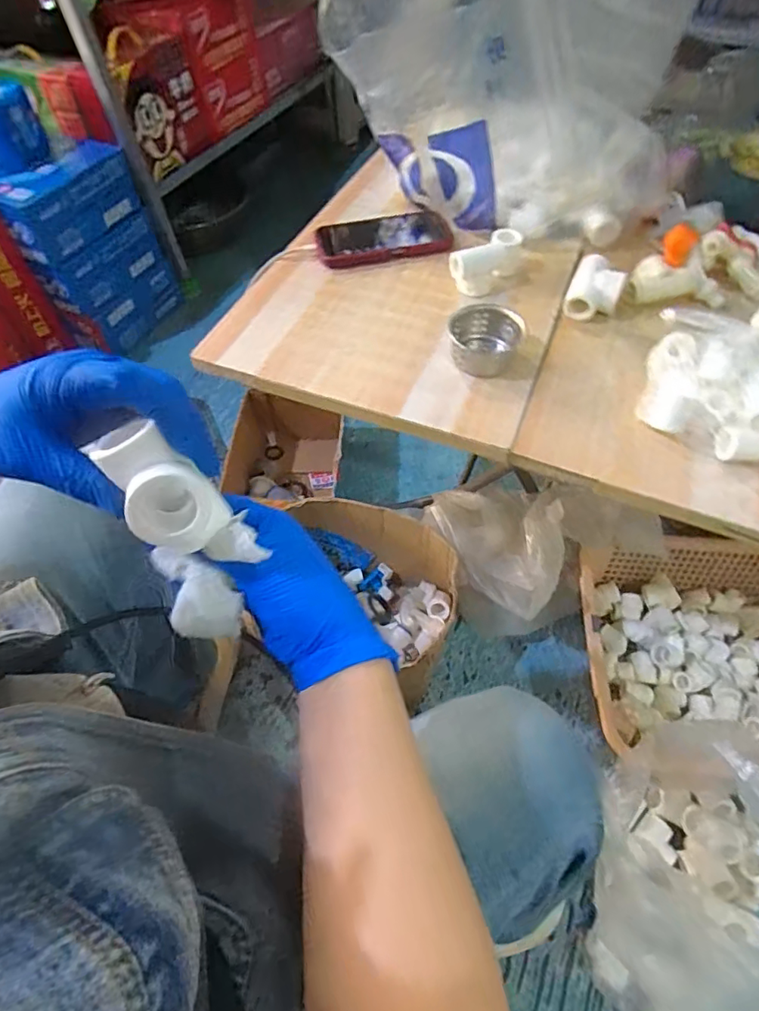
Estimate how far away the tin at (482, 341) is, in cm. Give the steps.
Edge pixels: (447, 332), (525, 332)
True size ≈ 7.8 cm
Size in pixels = 525 - 447 = 78 px
Focal length ≈ 530 px
Distance from the camera = focal length * true size / size in pixels = 530 * 7.8 / 78 = 53.0 cm
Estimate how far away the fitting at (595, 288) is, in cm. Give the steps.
Edge pixels: (605, 257), (577, 321)
True size ≈ 7.6 cm
Size in pixels = sqrt((605 - 577)^2 + (321 - 257)^2) = 70 px
Distance from the camera = focal length * true size / size in pixels = 530 * 7.6 / 70 = 57.5 cm
